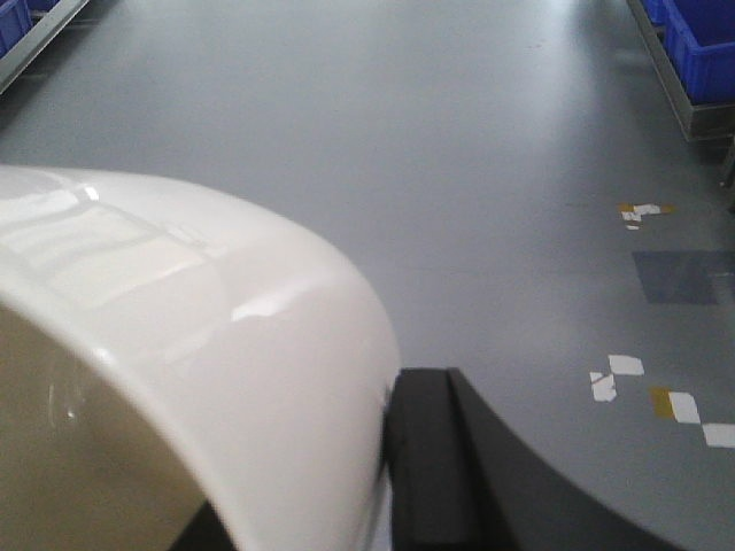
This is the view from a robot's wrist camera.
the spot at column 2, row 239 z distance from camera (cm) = 7.8
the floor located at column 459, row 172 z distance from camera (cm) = 170.9
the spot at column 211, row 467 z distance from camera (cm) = 6.8
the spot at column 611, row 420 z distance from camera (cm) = 109.8
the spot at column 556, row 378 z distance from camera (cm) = 117.1
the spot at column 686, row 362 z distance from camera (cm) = 117.1
